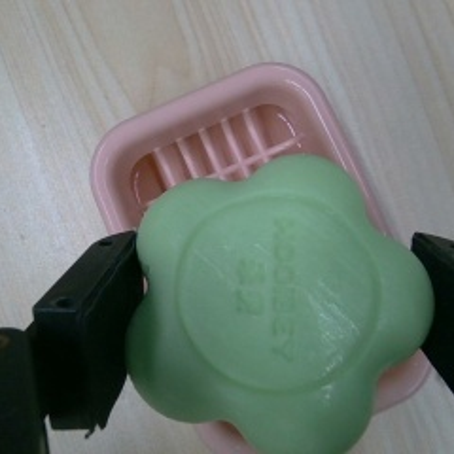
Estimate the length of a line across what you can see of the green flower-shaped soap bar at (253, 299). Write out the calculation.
Real span: about 5.2 cm
Edge pixels: (148, 288), (430, 319)
Apparent span = sqrt((430 - 148)^2 + (319 - 288)^2) = 284 px
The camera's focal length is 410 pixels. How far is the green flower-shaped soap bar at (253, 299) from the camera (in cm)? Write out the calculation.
Depth = focal length * real span / apparent span = 410 * 5.2 / 284 = 7.5 cm
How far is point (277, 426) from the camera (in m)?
0.069
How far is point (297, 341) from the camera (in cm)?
6.9
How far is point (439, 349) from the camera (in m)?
0.083
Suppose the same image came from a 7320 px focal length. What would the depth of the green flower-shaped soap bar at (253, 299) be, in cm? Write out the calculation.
Depth = focal length * real span / apparent span = 7320 * 5.2 / 284 = 134.0 cm
